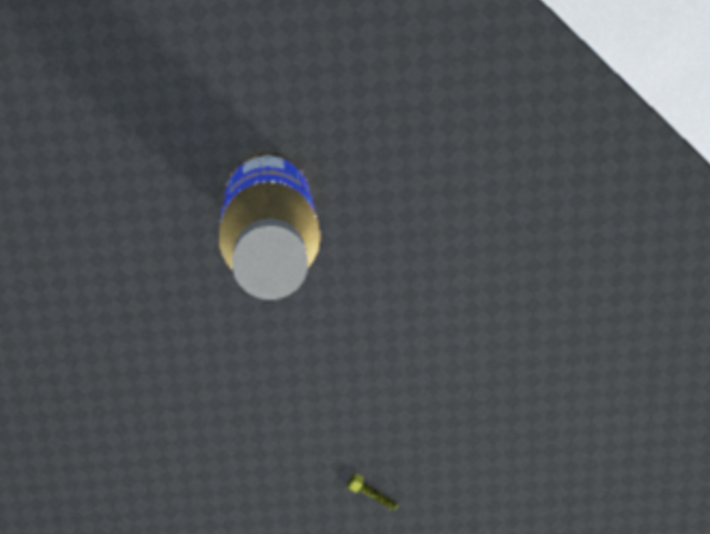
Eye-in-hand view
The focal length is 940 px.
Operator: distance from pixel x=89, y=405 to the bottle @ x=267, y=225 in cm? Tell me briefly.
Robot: ~22.3 cm
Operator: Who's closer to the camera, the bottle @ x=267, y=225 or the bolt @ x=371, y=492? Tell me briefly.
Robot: The nearer one is the bottle.
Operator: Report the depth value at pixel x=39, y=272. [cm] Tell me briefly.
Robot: Depth: 50.7 cm.
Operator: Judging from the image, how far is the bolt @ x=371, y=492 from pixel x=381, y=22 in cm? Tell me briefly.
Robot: Roughly 26.5 cm in a straight line.
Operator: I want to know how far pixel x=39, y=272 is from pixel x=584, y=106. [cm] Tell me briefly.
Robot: Estimated: 30.5 cm.
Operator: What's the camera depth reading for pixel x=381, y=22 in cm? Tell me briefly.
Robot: Depth: 49.0 cm.
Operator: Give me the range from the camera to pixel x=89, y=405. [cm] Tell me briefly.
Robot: Pixel x=89, y=405 sits about 53.0 cm away.
